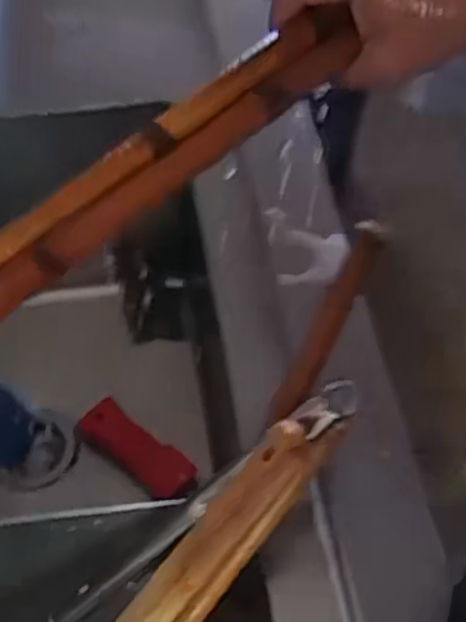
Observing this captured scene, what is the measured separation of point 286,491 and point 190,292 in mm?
585

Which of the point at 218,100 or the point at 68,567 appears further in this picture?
the point at 68,567

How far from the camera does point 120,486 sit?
82.1cm

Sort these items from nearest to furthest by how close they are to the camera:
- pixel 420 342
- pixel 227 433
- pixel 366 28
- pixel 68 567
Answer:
pixel 366 28 < pixel 68 567 < pixel 227 433 < pixel 420 342

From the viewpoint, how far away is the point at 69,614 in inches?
21.49

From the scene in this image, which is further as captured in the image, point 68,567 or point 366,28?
point 68,567

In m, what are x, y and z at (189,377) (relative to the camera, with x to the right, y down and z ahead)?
(-0.054, 0.087, 0.894)

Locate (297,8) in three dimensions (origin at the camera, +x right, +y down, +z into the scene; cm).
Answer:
(3.7, -17.1, 45.1)

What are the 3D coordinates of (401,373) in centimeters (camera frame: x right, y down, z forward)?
(39.9, 15.6, 170.2)

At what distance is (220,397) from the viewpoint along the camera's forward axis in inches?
28.58

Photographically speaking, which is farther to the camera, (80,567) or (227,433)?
(227,433)

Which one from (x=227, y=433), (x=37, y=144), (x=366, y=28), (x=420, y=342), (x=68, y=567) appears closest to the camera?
(x=366, y=28)

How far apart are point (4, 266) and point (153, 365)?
49.1cm

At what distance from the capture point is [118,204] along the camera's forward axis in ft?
1.382

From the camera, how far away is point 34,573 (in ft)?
2.016

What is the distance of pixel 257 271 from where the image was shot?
749 millimetres

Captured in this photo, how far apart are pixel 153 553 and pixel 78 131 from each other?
0.494m

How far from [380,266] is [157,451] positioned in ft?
3.073

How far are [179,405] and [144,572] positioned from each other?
1.144ft

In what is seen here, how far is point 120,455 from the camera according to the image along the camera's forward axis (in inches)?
33.47

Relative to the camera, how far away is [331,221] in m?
0.730

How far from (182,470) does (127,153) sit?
19.33 inches

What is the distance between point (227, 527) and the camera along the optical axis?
1.496ft
